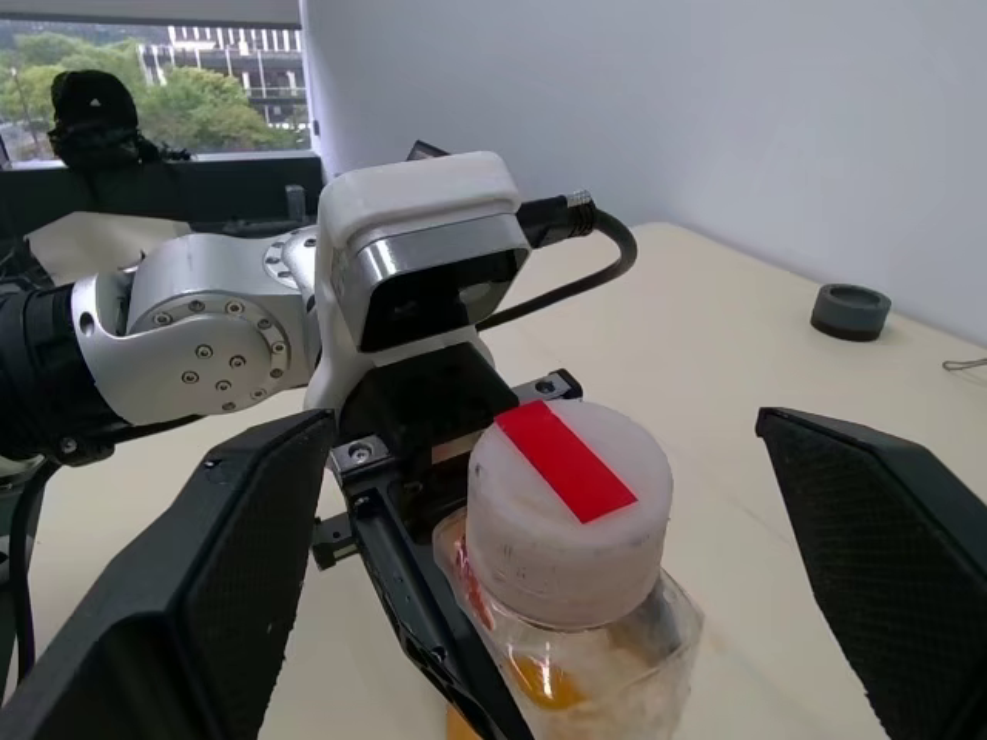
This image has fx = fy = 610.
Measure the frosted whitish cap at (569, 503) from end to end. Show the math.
Physical span ≈ 4.4 cm
Endpoints: (563, 628), (574, 402)
Apparent span = √((574 - 563)² + (628 - 402)²) = 226 px
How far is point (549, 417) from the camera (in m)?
0.13
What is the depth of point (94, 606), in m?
0.06
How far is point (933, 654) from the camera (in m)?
0.06
